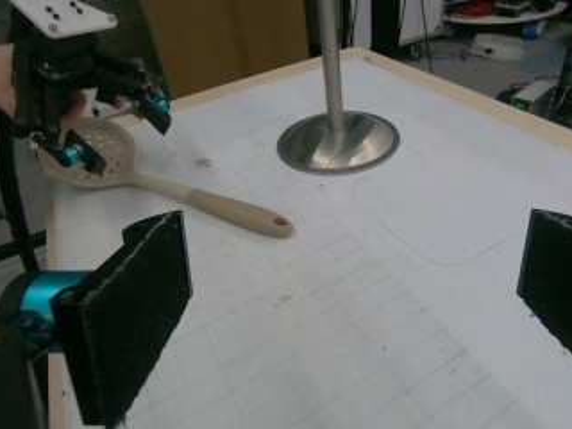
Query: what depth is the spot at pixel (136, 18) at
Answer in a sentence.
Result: The depth is 245.5 cm.
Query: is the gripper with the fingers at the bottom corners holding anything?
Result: No, nothing between its fingers.
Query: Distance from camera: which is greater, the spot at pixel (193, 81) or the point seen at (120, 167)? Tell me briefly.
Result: Looks like the spot at pixel (193, 81).
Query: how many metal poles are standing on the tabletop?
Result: There is one metal pole on the tabletop.
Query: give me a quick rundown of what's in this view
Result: A white tabletop with faint grid lines has a beige slotted spoon lying on it and a round metal base with an upright pole. Black gripper fingers frame the lower left and right, and another black gripper with teal parts is at the upper left. Behind the table there's a brown panel and some lab clutter.
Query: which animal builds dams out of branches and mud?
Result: Beavers build dams out of branches and mud.
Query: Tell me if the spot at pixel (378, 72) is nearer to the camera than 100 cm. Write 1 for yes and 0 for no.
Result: 1
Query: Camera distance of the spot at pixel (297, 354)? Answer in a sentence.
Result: I'd say 26.0 cm.
